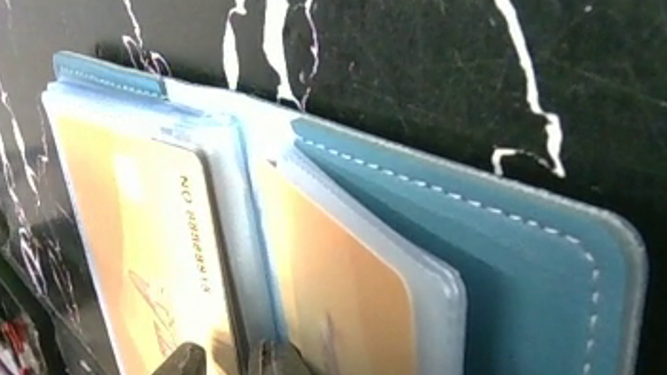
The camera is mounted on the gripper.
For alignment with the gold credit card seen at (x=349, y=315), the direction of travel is right.
